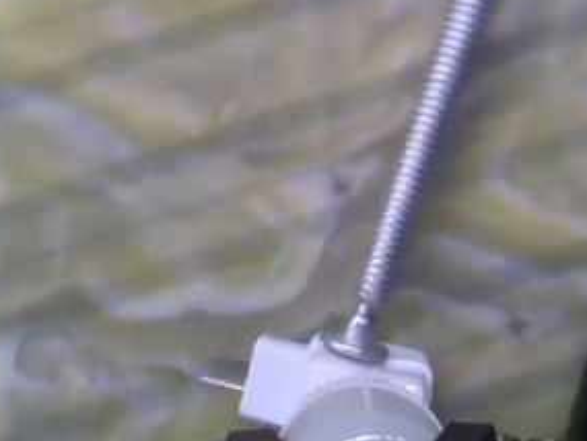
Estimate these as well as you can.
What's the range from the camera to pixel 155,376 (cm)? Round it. Roughly 35cm.
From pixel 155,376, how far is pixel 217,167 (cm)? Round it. Roughly 8cm.
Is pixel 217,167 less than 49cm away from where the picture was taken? Yes.
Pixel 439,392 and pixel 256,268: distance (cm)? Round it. Roughly 8cm.
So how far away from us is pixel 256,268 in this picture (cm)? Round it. Roughly 34cm.
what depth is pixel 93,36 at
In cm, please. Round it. Roughly 34cm.
